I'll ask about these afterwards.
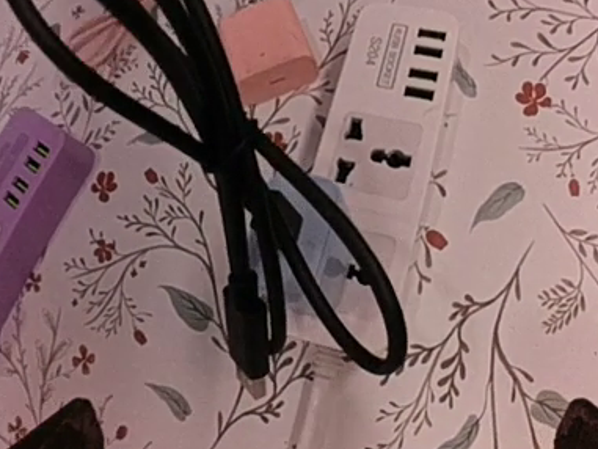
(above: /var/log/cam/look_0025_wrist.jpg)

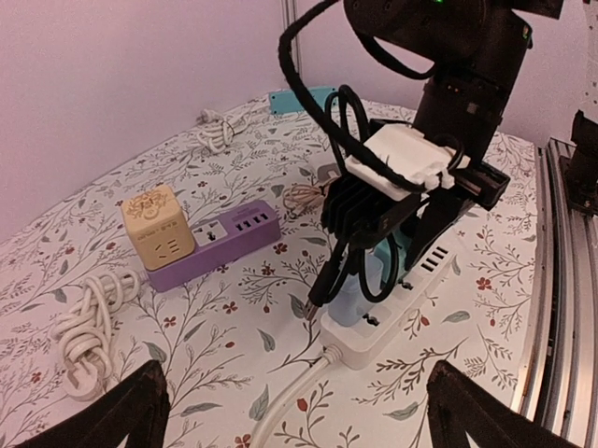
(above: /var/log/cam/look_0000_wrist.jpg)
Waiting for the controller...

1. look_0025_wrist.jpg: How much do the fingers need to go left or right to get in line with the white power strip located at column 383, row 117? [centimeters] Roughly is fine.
2 cm to the right.
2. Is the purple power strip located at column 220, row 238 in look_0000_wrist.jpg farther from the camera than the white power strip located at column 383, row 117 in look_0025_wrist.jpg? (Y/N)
Y.
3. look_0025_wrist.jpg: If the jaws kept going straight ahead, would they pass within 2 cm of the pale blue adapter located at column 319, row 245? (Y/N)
N.
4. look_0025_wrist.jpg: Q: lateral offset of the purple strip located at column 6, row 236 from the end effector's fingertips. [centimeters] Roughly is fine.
16 cm to the left.
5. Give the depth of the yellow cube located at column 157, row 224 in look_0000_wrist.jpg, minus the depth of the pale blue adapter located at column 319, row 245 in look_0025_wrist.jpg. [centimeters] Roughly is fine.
6 cm.
